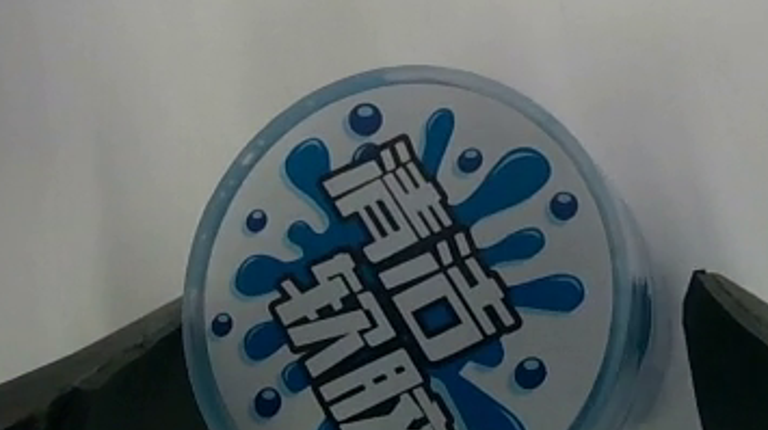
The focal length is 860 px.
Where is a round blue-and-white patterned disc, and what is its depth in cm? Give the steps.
Location: (418, 301)
Edges: (204, 412), (610, 194)
Span in the image = √((610 - 204)² + (412 - 194)²) = 461 px
Physical span ≈ 6.5 cm
Distance from the camera = focal length · physical span / span in the image = 860 · 6.5 / 461 = 12.1 cm
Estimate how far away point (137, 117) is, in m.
0.222
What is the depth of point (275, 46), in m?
0.215
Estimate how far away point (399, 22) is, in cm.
20.6
